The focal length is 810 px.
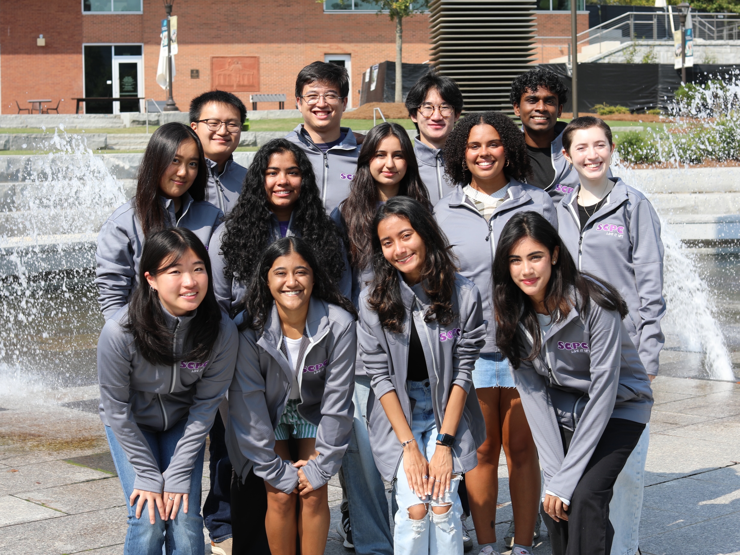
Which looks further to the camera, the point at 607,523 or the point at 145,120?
the point at 145,120

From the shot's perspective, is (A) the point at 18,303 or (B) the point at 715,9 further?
(B) the point at 715,9

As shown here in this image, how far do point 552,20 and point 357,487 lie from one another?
36.8 metres

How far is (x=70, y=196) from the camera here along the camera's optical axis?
12.9m

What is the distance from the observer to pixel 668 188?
15602 millimetres

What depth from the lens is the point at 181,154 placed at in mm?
3746

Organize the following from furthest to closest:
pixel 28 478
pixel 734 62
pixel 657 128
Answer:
1. pixel 734 62
2. pixel 657 128
3. pixel 28 478

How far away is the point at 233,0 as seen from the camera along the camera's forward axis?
117 feet

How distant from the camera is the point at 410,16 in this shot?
2998 centimetres

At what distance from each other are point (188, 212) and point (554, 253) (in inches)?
69.0

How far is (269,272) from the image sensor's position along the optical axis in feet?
11.6

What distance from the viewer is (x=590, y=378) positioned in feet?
11.0

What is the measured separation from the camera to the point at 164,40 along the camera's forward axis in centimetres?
2312

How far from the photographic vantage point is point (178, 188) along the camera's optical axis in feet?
12.4

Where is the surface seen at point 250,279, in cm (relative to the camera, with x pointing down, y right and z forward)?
(1, -55, 373)

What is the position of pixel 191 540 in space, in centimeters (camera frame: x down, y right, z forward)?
(108, -74, 335)

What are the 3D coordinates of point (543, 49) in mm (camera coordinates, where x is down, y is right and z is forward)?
(-10307, 7855, 36688)

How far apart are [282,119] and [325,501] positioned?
24010 mm

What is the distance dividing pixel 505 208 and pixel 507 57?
4634 mm

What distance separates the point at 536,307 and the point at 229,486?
69.6 inches

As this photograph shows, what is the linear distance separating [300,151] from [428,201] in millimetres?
732

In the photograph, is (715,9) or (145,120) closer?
(145,120)

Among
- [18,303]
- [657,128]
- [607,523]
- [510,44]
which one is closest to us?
[607,523]
